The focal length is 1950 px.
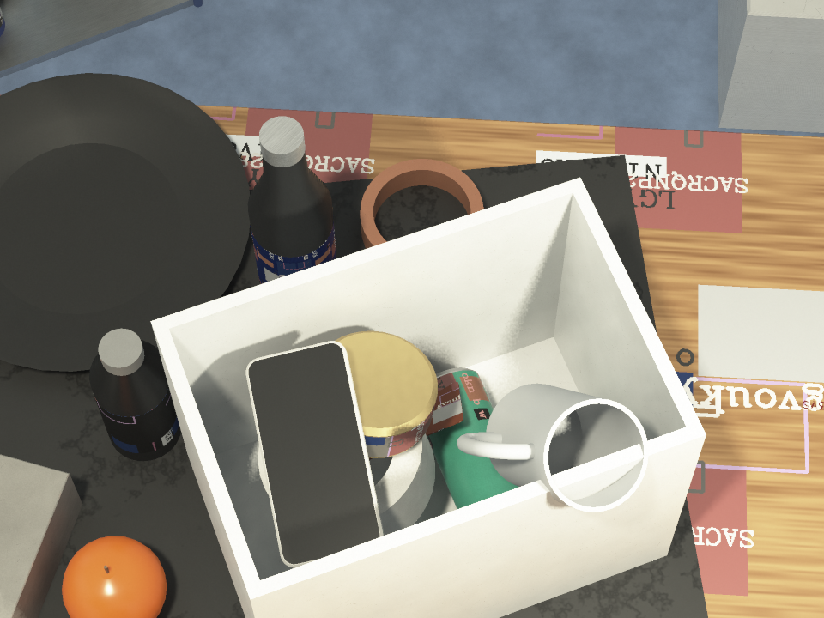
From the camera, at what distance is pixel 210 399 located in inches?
53.69

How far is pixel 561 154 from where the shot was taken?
1.568 metres

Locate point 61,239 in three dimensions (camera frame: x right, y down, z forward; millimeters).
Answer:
(-275, -54, 1529)

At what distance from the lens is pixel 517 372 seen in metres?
1.476

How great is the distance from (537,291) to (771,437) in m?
0.213

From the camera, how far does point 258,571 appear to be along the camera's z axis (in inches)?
55.34

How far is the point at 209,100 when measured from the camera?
2.692m

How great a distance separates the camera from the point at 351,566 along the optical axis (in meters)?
1.185

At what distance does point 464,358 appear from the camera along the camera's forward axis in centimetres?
146.3

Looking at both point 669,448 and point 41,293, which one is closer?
point 669,448

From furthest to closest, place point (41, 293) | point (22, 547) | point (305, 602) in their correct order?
point (41, 293) → point (22, 547) → point (305, 602)

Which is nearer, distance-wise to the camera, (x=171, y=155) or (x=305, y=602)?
(x=305, y=602)

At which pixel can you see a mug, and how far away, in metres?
(571, 444), 1.299 metres

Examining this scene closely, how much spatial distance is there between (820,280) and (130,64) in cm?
143.3

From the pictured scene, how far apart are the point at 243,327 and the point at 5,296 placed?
297 mm

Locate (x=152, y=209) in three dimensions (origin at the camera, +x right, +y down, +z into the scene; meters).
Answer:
(-0.205, -0.078, 1.541)

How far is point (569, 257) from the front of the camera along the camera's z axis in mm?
1362

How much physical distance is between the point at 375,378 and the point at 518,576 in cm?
16.8
